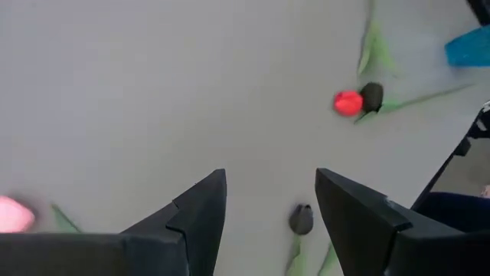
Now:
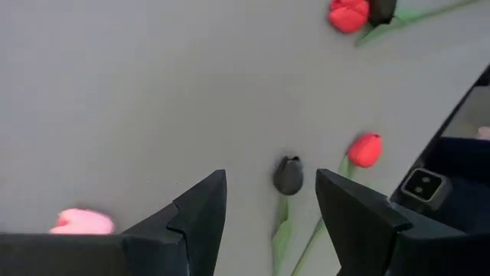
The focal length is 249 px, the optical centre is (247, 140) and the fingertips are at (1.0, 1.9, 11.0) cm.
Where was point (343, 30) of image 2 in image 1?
[344, 114]
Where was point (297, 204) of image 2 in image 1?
[308, 242]
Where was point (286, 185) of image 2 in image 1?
[300, 227]
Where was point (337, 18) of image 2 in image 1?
[340, 106]
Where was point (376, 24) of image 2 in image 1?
[368, 110]
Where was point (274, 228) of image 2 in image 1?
[289, 261]
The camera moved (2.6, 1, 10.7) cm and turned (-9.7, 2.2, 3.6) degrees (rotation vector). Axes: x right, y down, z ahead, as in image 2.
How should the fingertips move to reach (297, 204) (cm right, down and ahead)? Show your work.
In image 1: (308, 242)
Lens distortion: small, but the shift is too small to rely on once the turn is undone
Depth ≈ 32.2 cm
Right of the camera = (x - centre x) * depth / focal length = (297 - 247) * 32.2 / 249 = 6.5 cm
Down from the camera = (y - centre y) * depth / focal length = (204 - 140) * 32.2 / 249 = 8.3 cm
From the fingertips = (right, down, depth) - fingertips = (6.5, 8.3, 32.2) - (1.0, 1.9, 11.0) = (5.5, 6.4, 21.2) cm
Between the fingers? no
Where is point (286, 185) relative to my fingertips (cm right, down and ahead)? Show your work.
In image 1: (300, 227)
Lens distortion: small
Without the rotation = (300, 227) rotated by (9.7, -2.2, -3.6) degrees = (292, 179)
Disparity in x = 292 - 286 = 6 px, too small to triangulate
Depth ≈ 27.7 cm
Right of the camera = (x - centre x) * depth / focal length = (286 - 247) * 27.7 / 249 = 4.3 cm
Down from the camera = (y - centre y) * depth / focal length = (185 - 140) * 27.7 / 249 = 5.0 cm
From the fingertips = (right, down, depth) - fingertips = (4.3, 5.0, 27.7) - (1.0, 1.9, 11.0) = (3.3, 3.1, 16.7) cm
Between the fingers? no
